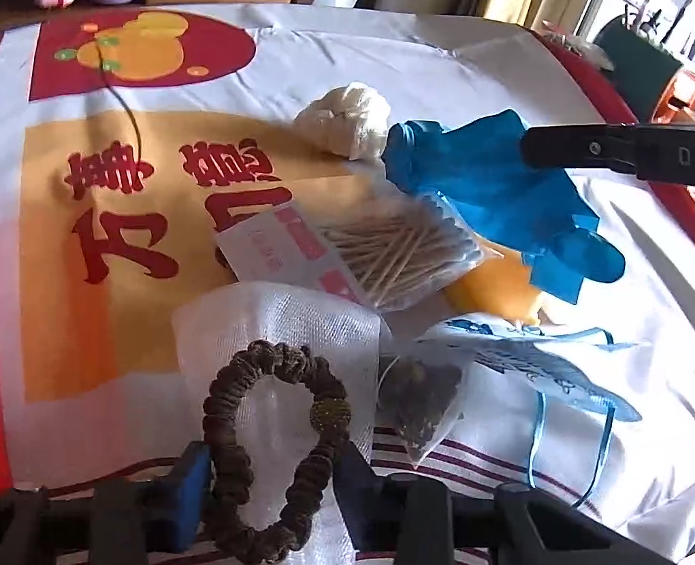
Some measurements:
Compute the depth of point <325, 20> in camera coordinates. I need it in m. roughly 0.580 metres
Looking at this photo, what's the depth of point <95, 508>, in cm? roughly 7.6 centimetres
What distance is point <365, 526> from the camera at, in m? roughly 0.091 metres
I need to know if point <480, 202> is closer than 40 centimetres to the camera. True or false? true
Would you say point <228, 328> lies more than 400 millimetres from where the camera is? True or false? false
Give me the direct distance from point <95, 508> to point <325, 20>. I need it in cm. roughly 62.5 centimetres
